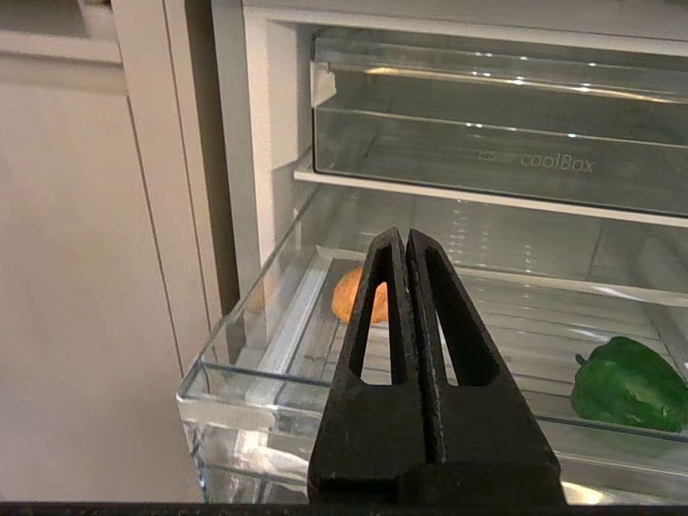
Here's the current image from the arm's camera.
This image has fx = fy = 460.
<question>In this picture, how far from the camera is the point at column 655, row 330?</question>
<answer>49.8 cm</answer>
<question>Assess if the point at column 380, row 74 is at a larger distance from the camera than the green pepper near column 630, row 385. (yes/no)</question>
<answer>yes</answer>
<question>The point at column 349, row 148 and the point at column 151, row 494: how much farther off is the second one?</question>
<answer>30.7 cm</answer>
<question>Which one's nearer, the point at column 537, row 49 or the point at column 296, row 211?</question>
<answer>the point at column 537, row 49</answer>
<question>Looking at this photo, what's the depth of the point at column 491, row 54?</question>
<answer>39.8 cm</answer>
